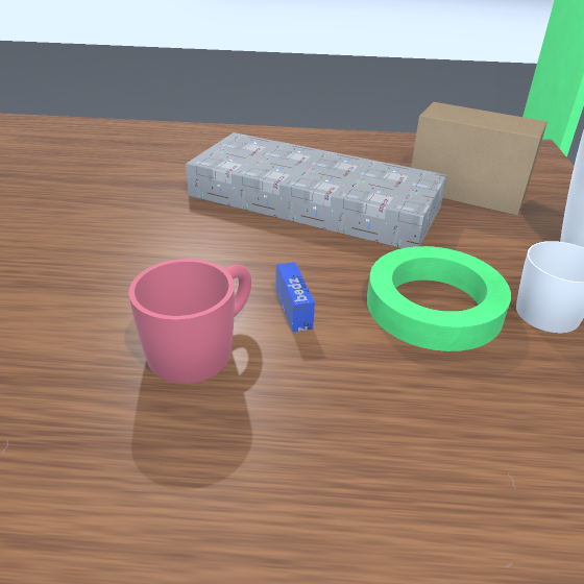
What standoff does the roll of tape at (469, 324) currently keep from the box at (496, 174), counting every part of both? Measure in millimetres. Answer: 144 millimetres
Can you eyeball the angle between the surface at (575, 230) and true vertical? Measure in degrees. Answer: 8°
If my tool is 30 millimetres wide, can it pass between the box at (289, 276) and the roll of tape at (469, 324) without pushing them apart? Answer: Yes
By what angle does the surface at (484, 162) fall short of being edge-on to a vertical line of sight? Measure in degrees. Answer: 0°
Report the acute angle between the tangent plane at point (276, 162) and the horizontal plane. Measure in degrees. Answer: 0°
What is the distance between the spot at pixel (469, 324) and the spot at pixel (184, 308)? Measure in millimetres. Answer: 214 millimetres
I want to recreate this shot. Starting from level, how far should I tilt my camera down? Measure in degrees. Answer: 36°
